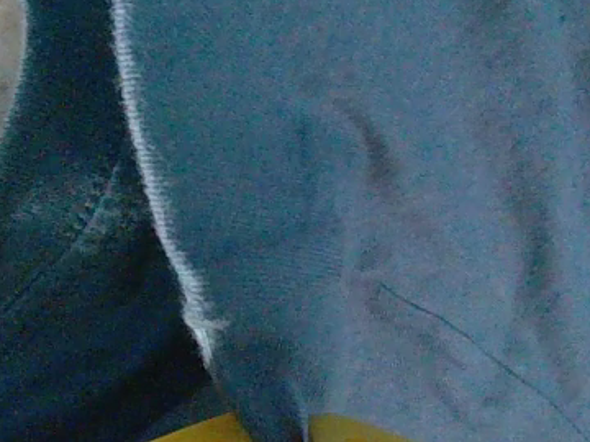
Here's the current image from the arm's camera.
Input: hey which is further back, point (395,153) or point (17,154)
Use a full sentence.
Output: In this photo, of point (395,153) and point (17,154), the more distant one is point (395,153).
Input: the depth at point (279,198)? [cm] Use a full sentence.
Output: Along the camera's viewing axis, point (279,198) is 10.9 centimeters out.
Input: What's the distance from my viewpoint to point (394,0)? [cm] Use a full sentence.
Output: The camera sees point (394,0) at a depth of 11.2 centimeters.
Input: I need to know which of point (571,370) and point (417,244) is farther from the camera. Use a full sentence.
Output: When point (571,370) and point (417,244) are compared by camera distance, the farther is point (571,370).
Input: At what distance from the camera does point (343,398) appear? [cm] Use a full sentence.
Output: The distance from the camera to point (343,398) is 13.4 centimeters.
